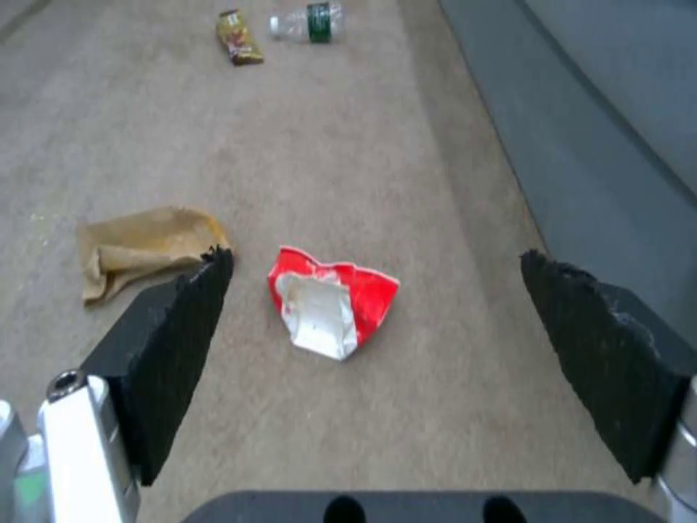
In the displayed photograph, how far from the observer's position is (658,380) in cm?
7.3

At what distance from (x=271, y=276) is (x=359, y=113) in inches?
14.73

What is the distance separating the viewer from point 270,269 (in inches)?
18.56

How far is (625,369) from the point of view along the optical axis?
0.082 m

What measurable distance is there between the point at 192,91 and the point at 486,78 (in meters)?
0.597

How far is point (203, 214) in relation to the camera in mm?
441

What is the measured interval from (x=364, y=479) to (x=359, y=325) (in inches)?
4.58

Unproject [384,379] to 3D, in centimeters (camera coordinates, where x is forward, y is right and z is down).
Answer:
(39.4, 3.9, 9.8)

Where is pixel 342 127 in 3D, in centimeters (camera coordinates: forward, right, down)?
(66.2, -1.4, -19.1)

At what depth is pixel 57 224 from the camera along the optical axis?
0.499m

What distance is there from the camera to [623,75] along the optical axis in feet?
1.162

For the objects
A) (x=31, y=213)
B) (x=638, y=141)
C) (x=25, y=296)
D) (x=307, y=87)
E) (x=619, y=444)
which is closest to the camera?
(x=619, y=444)

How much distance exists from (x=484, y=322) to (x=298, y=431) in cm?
24.6

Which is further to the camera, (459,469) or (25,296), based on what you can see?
(25,296)

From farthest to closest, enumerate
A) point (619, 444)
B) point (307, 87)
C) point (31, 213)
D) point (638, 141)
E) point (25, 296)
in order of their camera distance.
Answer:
point (307, 87) → point (31, 213) → point (25, 296) → point (638, 141) → point (619, 444)

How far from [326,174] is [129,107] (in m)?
0.409

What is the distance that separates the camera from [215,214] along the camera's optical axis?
0.524 metres

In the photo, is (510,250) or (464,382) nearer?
(464,382)

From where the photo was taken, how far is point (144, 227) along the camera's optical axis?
428 mm

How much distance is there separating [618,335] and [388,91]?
0.720 m

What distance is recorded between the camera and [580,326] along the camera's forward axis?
0.315 feet

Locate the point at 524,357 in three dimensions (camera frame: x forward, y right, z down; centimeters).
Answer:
(41.6, 20.7, 8.4)

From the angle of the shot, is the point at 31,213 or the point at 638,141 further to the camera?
the point at 31,213
